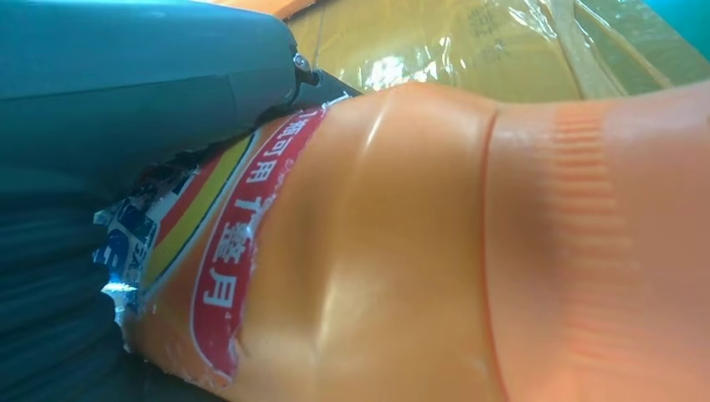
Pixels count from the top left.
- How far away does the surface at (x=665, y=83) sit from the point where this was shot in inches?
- 5.4 in
